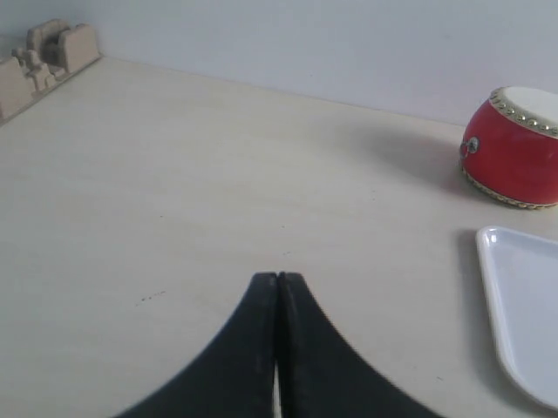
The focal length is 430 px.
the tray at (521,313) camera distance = 36.4 centimeters
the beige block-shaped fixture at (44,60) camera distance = 58.6 centimeters
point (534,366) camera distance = 32.3 centimeters
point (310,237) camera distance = 40.5 centimeters
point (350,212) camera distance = 44.6 centimeters
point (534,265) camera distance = 41.8 centimeters
